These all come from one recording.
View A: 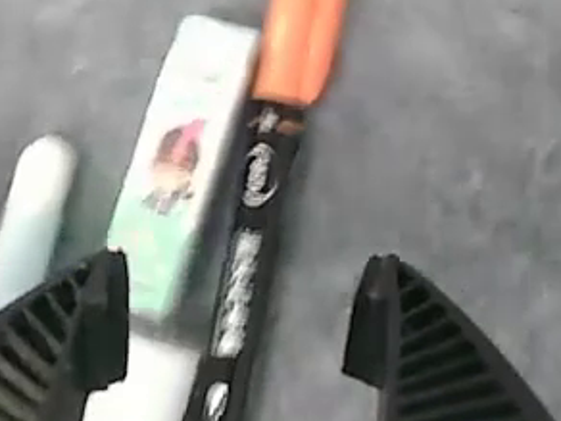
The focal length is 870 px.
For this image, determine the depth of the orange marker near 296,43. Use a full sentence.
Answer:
From the viewpoint of this photo, the orange marker near 296,43 is 176 millimetres away.
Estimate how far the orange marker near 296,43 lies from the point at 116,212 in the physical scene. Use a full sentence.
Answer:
The actual distance between the point at 116,212 and the orange marker near 296,43 is close to 51 millimetres.
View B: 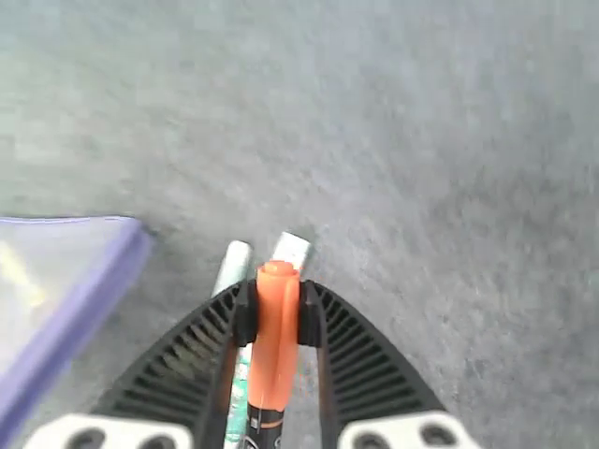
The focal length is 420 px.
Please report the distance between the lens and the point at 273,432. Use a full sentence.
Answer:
The distance from the camera to the point at 273,432 is 134 millimetres.
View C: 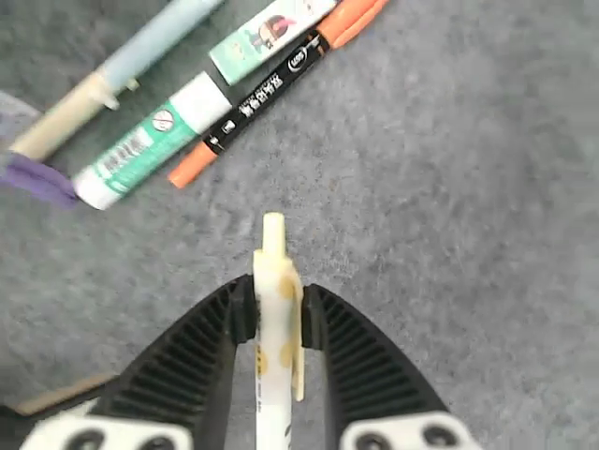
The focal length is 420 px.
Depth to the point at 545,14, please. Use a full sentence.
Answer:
The depth at the point at 545,14 is 230 millimetres.
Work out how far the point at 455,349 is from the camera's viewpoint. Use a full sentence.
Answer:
The point at 455,349 sits 267 millimetres from the camera.
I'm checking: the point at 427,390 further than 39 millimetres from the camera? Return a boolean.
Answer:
True
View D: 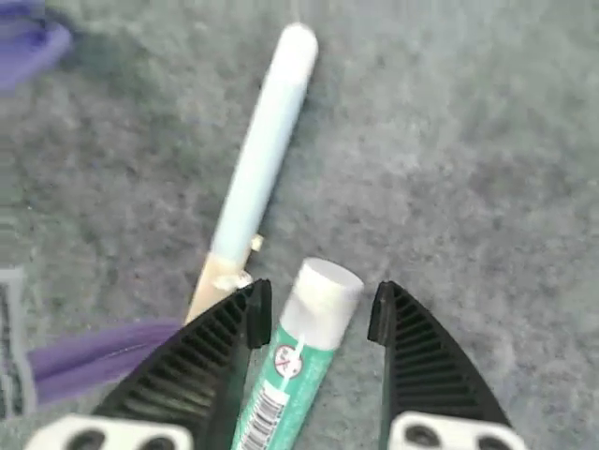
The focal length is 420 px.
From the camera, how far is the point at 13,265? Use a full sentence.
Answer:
In camera coordinates, the point at 13,265 has a depth of 173 millimetres.
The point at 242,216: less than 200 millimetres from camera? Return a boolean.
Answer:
True
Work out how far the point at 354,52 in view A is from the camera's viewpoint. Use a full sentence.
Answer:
The point at 354,52 in view A appears at a camera distance of 186 millimetres.
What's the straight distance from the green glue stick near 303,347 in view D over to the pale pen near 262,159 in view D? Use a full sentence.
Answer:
Measured in 3D, the distance from the green glue stick near 303,347 in view D to the pale pen near 262,159 in view D is 63 millimetres.
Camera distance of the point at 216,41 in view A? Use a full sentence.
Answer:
The depth of the point at 216,41 in view A is 175 millimetres.
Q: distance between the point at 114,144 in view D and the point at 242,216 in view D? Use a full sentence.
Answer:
Between the point at 114,144 in view D and the point at 242,216 in view D, the distance is 57 millimetres.
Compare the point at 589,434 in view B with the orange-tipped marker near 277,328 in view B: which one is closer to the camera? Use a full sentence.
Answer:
Out of the point at 589,434 in view B and the orange-tipped marker near 277,328 in view B, closest to the camera is the orange-tipped marker near 277,328 in view B.
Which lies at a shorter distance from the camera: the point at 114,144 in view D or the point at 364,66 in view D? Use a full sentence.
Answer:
Between the point at 114,144 in view D and the point at 364,66 in view D, the lens is nearest to the point at 364,66 in view D.
